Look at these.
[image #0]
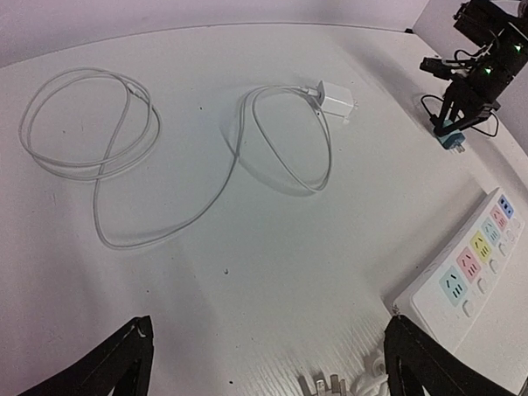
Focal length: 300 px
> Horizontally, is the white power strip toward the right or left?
right
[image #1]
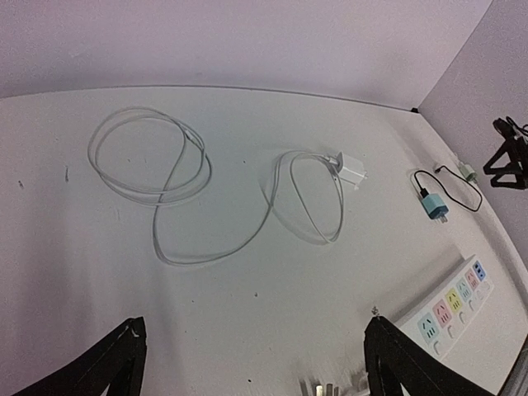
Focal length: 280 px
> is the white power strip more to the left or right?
right
